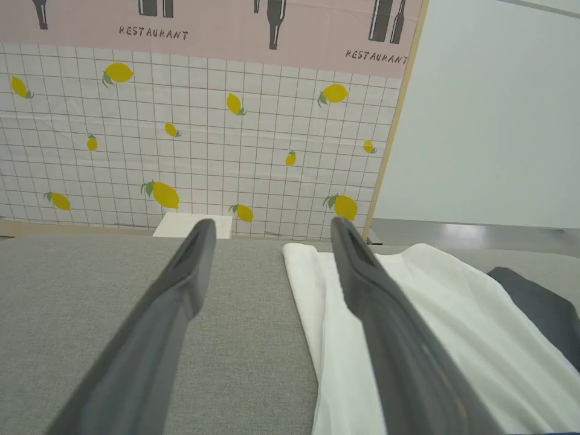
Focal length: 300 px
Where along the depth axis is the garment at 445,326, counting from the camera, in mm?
About 366 mm
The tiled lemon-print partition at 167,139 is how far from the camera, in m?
About 0.859 m
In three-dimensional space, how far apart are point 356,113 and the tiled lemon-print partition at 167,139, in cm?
About 57.0 cm
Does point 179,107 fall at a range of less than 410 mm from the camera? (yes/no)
No
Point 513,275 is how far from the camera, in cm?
About 47.3 cm
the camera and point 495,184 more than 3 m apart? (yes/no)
No
